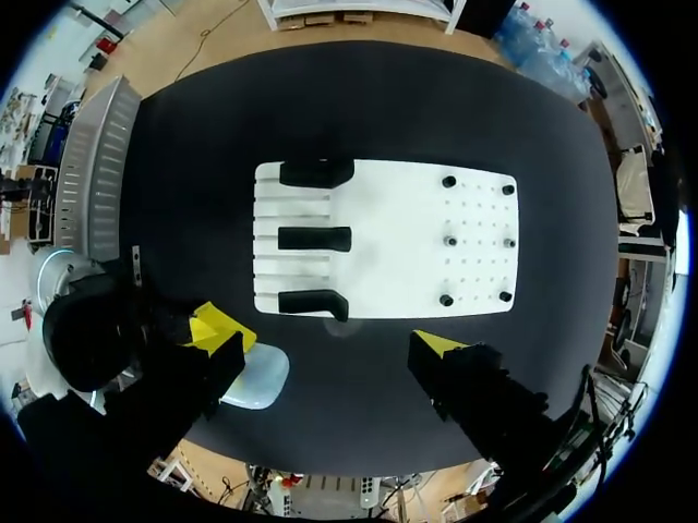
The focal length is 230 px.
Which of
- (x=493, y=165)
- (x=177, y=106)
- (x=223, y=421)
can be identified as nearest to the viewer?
(x=493, y=165)

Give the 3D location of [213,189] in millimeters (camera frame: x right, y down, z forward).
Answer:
(-141, -75, 233)

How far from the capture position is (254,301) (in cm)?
23.8

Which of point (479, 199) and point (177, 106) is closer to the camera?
point (479, 199)

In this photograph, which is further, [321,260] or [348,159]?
[321,260]

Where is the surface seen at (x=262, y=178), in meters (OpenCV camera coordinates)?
(-0.075, -0.078, 0.220)

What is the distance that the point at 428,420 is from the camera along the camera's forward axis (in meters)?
0.236

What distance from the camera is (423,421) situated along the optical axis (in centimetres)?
23.6

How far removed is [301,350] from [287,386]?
0.194 feet

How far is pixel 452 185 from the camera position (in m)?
0.200

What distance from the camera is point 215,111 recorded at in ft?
0.742

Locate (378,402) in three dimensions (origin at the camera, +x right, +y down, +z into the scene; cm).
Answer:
(5.4, 18.3, 23.9)

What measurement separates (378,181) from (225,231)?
172 mm

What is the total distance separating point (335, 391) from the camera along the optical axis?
24.1cm

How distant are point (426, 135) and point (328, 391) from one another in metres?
0.313

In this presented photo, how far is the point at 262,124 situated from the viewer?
0.733 feet

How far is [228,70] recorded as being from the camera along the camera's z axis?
22.1cm

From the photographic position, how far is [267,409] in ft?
0.826

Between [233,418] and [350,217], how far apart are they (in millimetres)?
336

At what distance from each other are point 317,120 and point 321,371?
0.279m

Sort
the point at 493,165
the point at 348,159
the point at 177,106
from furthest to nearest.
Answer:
the point at 177,106 → the point at 493,165 → the point at 348,159

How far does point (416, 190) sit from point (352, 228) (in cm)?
7.4

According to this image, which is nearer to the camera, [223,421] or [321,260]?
[321,260]
